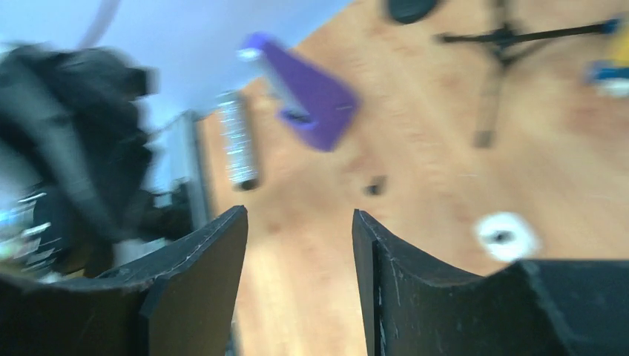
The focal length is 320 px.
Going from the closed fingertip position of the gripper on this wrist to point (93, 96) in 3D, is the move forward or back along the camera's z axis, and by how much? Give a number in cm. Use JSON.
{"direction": "forward", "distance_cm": 6.3}

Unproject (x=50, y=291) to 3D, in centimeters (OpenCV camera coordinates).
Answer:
(-3.4, 1.5, 4.1)

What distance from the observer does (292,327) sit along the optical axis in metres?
0.453

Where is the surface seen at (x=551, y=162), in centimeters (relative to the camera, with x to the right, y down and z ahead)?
(27.5, -1.6, 36.1)

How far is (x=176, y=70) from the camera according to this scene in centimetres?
69.6

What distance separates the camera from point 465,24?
479mm

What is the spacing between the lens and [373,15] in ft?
1.905

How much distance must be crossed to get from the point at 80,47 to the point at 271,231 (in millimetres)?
505

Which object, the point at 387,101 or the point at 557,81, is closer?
the point at 557,81

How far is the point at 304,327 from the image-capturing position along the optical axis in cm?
44.3

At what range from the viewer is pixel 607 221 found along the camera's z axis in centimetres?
31.9

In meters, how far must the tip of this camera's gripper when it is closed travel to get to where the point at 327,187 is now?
0.356

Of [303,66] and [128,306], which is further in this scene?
[303,66]

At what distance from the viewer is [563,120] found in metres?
0.370

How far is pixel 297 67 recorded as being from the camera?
0.424m

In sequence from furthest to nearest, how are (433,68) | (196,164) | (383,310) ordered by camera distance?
(196,164)
(433,68)
(383,310)

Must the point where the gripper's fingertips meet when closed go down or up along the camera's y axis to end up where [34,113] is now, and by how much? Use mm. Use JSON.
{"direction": "up", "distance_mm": 55}

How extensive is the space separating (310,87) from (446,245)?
0.275 metres

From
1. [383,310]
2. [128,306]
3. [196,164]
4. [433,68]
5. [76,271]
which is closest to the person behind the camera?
[128,306]

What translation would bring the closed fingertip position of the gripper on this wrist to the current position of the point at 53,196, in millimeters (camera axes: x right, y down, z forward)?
(-125, -7, 11)

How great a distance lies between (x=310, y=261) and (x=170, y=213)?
0.966 ft

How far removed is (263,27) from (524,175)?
21.93 inches

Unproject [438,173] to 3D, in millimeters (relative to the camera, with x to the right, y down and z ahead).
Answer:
(169, -3, 424)

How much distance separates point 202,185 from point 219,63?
278mm

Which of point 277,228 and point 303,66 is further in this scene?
point 277,228

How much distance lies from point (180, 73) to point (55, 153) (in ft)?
1.899

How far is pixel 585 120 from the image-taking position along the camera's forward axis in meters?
0.358
